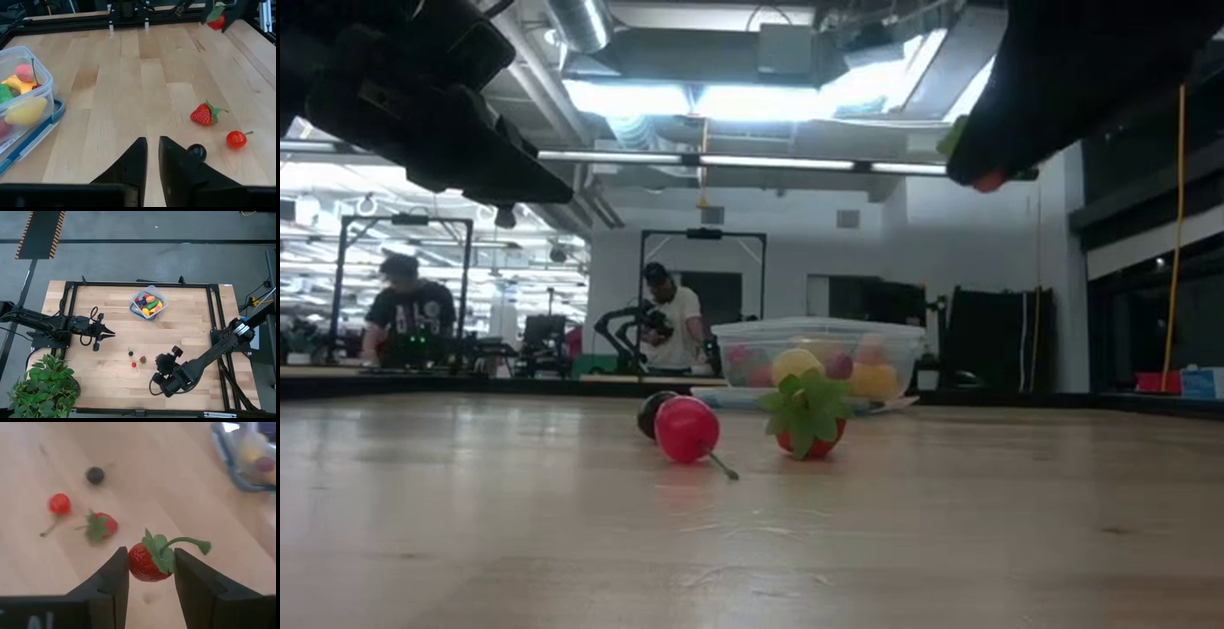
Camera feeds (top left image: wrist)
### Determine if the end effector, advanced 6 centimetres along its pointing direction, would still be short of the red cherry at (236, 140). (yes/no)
yes

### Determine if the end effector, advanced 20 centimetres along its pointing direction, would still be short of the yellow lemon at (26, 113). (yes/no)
no

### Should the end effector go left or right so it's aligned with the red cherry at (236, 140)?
right

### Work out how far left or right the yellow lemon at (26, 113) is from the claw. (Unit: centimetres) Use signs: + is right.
-16.6

